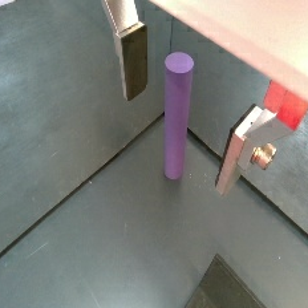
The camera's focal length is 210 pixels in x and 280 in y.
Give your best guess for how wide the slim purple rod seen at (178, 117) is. 2.9 cm
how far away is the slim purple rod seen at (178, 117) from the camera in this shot 26.2 cm
